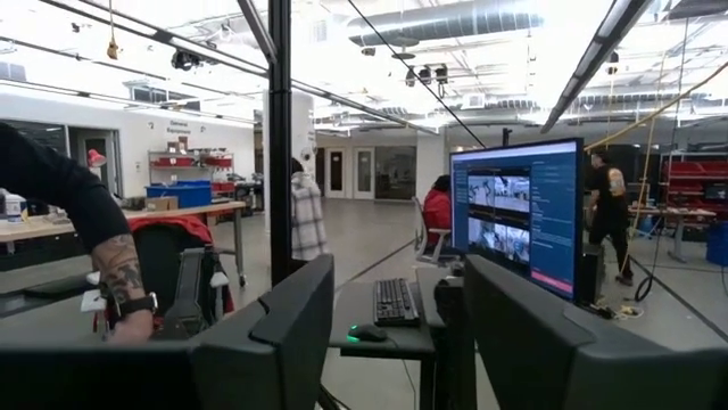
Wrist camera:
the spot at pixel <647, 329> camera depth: 10.4 feet
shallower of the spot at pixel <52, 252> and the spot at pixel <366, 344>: the spot at pixel <366, 344>
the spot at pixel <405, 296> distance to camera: 4.7 feet
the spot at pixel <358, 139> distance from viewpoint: 18.8 feet
